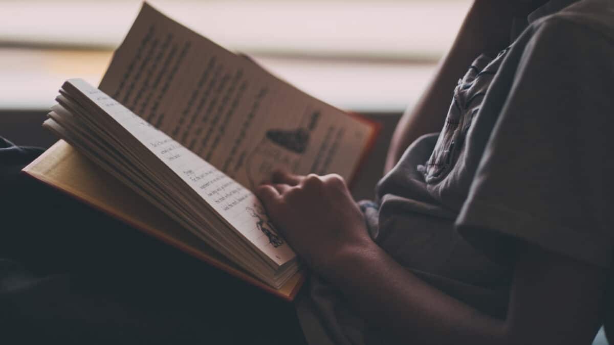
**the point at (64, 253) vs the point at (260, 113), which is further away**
The point at (260, 113).

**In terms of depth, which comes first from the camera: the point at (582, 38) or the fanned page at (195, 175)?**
The point at (582, 38).

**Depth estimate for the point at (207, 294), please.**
About 45.7 cm.

